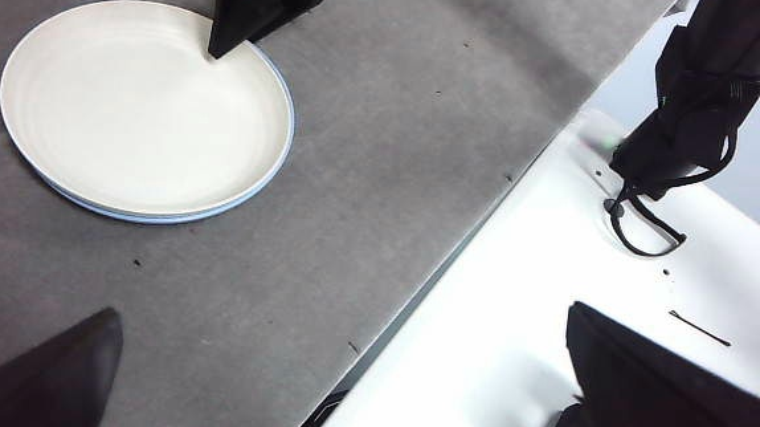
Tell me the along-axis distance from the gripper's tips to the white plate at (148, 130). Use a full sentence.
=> The axial distance from the jaws to the white plate is 13.6 inches.
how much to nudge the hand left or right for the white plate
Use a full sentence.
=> The horizontal offset in the image from the tool tip to the white plate is 6.1 inches left.
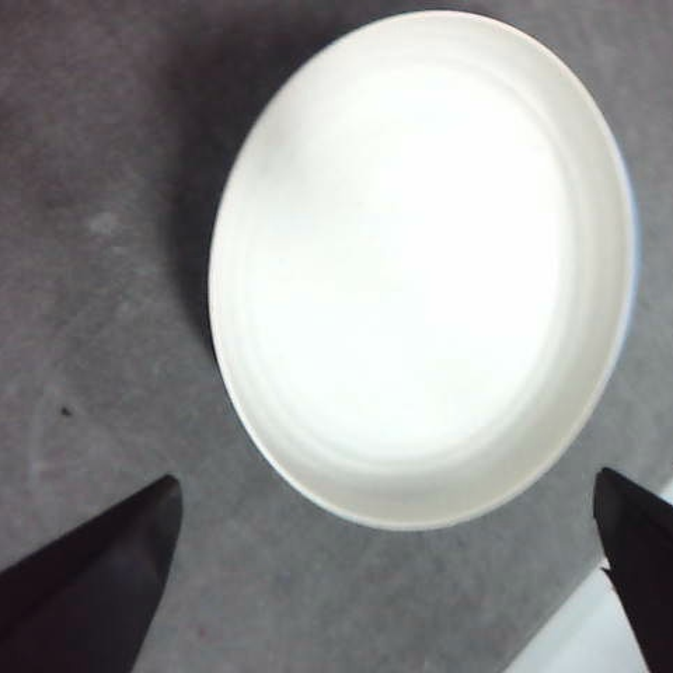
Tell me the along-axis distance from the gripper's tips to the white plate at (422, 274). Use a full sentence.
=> The axial distance from the jaws to the white plate is 6.6 inches.
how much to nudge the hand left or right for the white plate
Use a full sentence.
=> The horizontal offset in the image from the tool tip to the white plate is 0.5 inches right.
